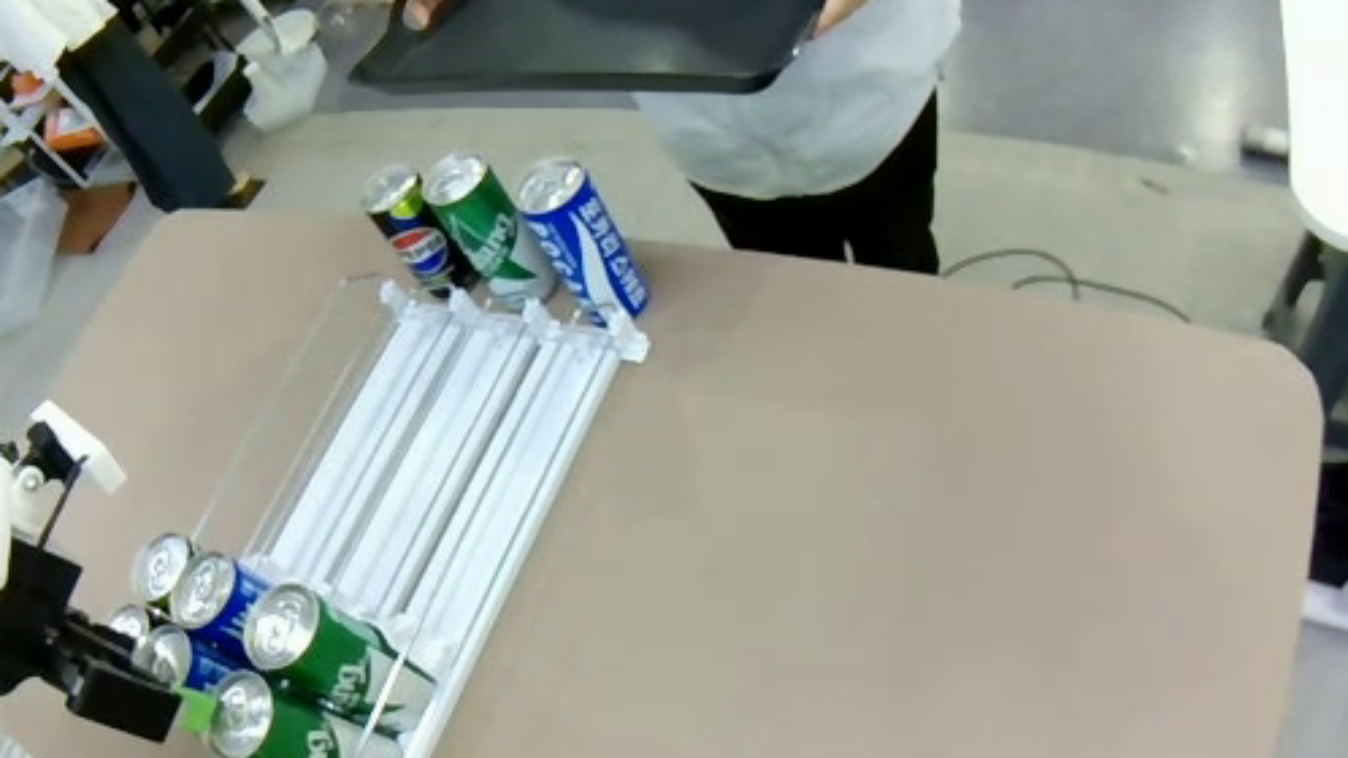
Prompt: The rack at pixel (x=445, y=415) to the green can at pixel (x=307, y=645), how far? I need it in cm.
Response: 26.8

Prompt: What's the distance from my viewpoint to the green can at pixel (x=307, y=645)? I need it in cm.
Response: 51.2

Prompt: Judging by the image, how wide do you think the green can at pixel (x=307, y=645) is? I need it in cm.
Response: 5.3

